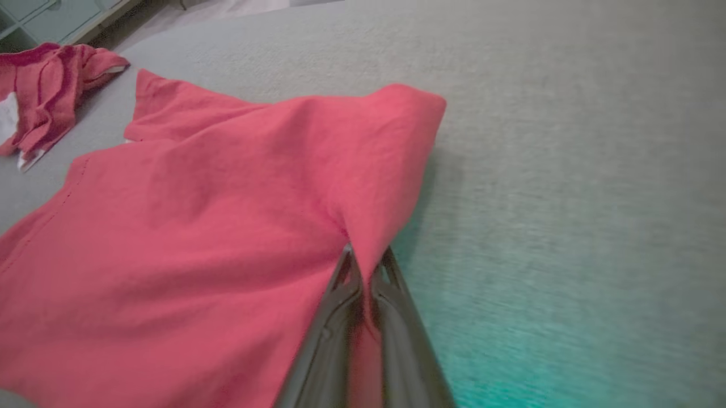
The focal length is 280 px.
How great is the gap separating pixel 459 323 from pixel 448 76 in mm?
139

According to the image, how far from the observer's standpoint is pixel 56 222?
0.153 meters

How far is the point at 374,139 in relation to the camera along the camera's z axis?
0.101 metres

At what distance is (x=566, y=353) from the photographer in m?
0.088

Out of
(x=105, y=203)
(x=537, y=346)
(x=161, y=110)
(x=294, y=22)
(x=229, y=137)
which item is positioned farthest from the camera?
(x=294, y=22)

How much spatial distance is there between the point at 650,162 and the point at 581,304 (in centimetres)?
7.0

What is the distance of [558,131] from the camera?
0.413 ft

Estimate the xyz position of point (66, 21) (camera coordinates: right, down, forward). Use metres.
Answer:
(-1.627, -1.125, 1.403)

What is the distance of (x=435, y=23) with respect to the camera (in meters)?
0.202

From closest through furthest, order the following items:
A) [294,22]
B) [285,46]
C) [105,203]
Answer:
[105,203], [285,46], [294,22]

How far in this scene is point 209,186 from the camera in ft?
0.396

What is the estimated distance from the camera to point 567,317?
3.62 inches

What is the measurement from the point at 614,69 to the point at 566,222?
0.331 feet

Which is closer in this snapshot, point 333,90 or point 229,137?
point 229,137

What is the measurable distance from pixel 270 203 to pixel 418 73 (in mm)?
125

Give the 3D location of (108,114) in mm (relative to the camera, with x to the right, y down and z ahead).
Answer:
(-248, -109, 261)

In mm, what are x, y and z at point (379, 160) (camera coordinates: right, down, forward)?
(5, -23, 98)

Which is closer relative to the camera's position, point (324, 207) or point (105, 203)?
point (324, 207)

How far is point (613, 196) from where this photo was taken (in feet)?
0.348

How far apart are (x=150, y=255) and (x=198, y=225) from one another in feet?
0.077

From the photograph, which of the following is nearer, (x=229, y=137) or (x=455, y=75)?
(x=229, y=137)

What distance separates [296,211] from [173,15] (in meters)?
2.402

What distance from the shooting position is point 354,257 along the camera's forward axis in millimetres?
90
